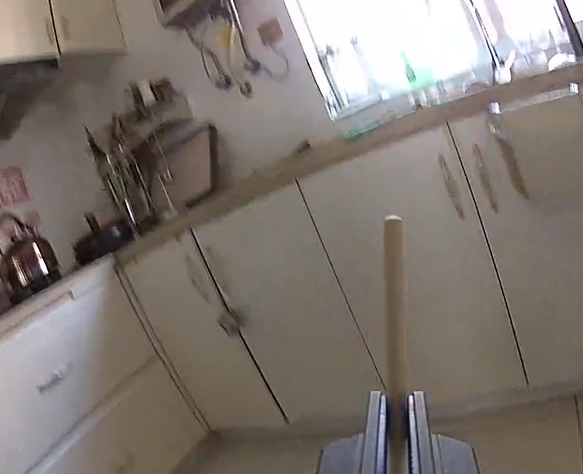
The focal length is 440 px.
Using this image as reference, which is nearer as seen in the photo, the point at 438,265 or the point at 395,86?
the point at 438,265

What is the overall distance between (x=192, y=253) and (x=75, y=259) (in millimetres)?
725

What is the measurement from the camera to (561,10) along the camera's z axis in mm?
976

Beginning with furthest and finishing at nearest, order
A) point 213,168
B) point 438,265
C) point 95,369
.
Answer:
point 213,168 → point 95,369 → point 438,265

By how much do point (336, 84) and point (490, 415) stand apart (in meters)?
1.22

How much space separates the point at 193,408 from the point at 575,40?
5.686 ft

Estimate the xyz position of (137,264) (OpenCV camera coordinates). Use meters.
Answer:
(-0.511, 0.073, 1.388)

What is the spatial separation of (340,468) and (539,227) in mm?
894

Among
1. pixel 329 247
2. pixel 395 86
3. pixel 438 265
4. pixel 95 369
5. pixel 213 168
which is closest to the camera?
pixel 438 265

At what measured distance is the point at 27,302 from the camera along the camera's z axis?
110.7 centimetres

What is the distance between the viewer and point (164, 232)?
1292mm

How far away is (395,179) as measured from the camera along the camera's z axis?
944 mm

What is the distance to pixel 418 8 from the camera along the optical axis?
133.7 cm

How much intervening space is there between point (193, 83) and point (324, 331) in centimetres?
116.3

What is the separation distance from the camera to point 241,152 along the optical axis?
1.70 meters

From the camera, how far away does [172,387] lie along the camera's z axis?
4.753ft

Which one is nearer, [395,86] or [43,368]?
[43,368]

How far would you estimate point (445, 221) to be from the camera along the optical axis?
3.009ft

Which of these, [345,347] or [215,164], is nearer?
[345,347]

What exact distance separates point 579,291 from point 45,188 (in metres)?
2.03

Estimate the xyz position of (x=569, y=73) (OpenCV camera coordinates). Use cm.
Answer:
(52.1, -34.9, 70.2)

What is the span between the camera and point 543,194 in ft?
2.35

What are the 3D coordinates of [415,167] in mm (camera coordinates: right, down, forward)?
(262, -153, 914)
